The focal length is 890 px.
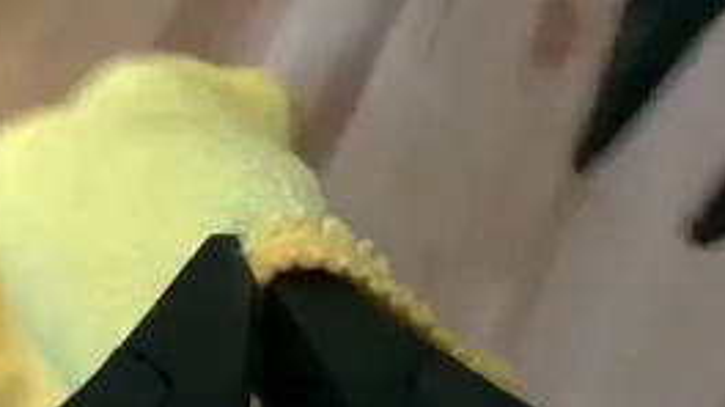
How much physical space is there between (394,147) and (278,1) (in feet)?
0.26

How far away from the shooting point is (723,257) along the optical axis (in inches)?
16.28

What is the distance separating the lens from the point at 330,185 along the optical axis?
1.228 feet

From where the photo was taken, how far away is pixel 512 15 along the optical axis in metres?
0.40

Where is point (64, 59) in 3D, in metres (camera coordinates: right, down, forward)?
(-0.123, -0.059, 0.351)

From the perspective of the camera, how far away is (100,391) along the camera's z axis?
0.215ft

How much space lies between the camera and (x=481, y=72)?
1.301 ft

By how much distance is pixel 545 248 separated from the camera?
15.53 inches

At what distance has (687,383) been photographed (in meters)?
0.40

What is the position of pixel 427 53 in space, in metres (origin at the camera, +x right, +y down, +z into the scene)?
(0.026, -0.065, 0.391)

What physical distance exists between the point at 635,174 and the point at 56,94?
0.25 meters

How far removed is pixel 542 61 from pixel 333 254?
0.32 metres

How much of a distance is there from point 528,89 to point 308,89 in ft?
0.31

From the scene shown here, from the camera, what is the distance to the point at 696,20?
265mm

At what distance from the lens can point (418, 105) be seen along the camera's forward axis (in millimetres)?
388

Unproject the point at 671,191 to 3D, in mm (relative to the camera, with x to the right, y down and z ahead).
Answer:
(128, -7, 412)

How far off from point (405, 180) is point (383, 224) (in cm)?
2.1
